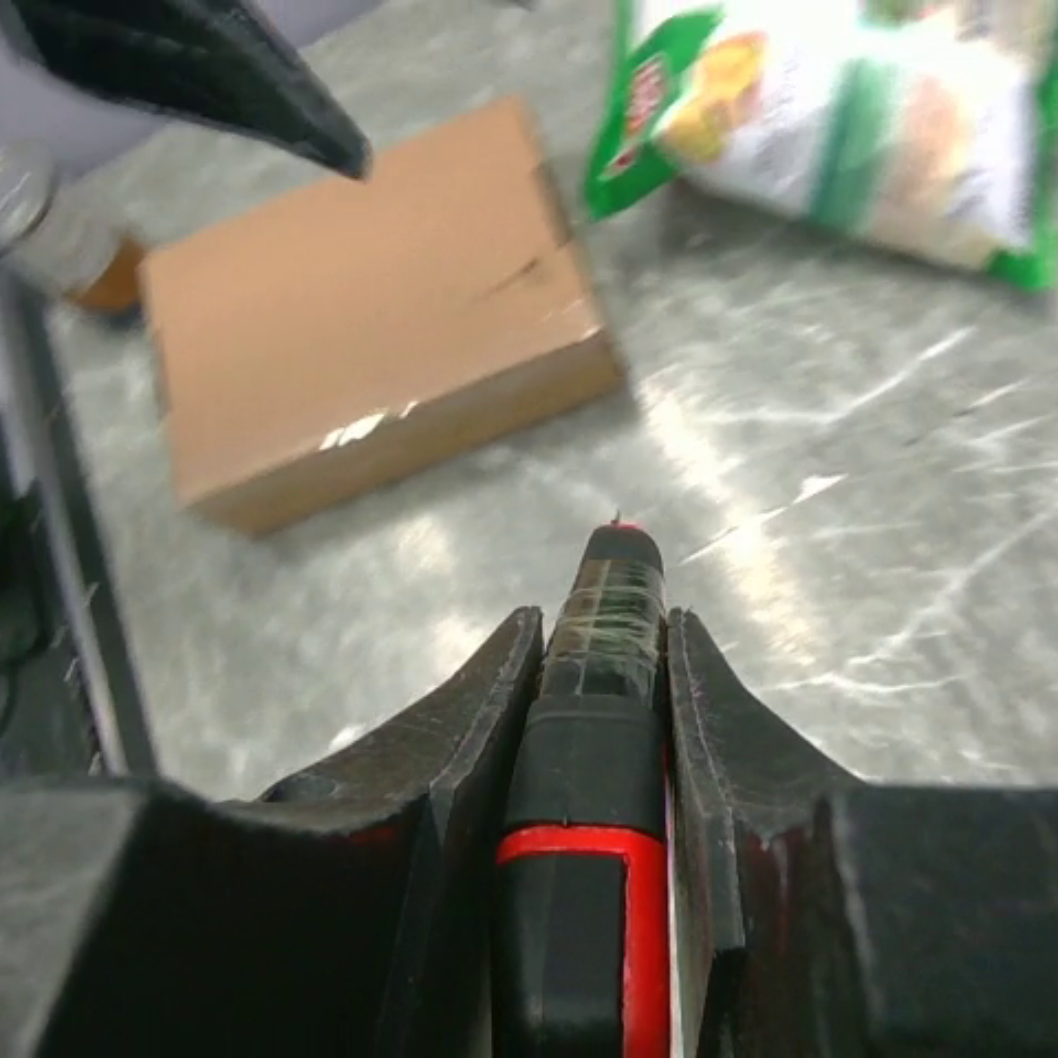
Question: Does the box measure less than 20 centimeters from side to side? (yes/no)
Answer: No.

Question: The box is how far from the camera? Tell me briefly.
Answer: It's about 49.6 centimeters away.

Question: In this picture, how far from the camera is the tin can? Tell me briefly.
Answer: Depth: 51.9 centimeters.

